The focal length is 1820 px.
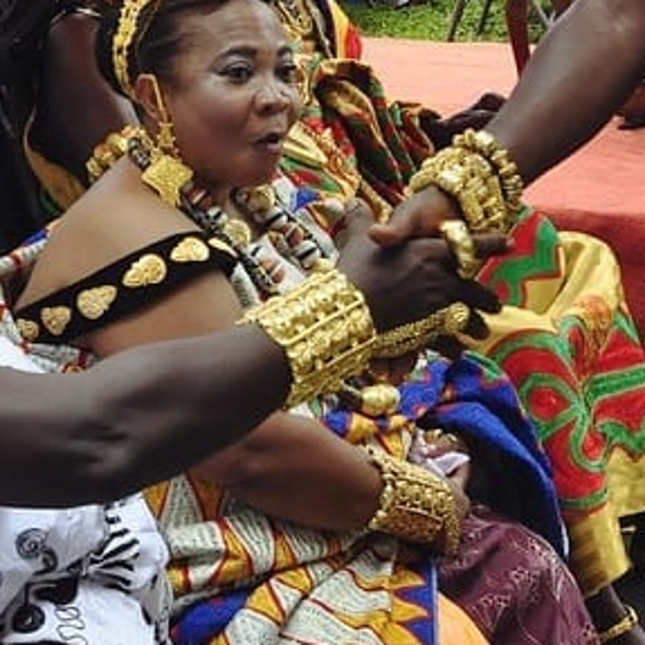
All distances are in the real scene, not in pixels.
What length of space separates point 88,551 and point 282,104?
2.85ft

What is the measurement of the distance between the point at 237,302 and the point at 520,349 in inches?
41.6

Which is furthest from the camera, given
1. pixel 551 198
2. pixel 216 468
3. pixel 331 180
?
pixel 551 198

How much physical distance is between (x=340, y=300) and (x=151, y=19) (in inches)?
46.8

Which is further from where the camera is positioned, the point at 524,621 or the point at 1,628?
the point at 524,621

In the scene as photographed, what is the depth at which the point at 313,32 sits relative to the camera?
167 inches

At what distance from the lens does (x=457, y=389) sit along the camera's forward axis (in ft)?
10.9

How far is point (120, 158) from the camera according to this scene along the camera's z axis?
299 centimetres

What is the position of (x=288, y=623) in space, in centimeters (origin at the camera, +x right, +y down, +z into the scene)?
(-5, 43, 268)

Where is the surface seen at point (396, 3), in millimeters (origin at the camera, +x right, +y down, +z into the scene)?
(515, -2213, 12536)

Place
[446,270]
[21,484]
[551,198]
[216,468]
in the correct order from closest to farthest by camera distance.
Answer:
[21,484]
[446,270]
[216,468]
[551,198]

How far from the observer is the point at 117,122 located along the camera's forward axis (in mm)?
3781

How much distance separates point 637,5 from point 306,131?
1374 millimetres

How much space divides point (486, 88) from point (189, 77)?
4.25 m

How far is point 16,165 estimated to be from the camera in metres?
4.10

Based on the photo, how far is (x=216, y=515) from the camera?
276cm

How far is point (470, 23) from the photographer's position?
38.5 feet

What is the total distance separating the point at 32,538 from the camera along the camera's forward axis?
2.23m

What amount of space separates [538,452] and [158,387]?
5.41 feet

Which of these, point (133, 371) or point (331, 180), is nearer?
point (133, 371)

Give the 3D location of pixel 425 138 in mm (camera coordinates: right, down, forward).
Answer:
(244, -435, 4288)

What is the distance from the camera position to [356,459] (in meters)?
2.74

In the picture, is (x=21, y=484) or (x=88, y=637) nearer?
(x=21, y=484)
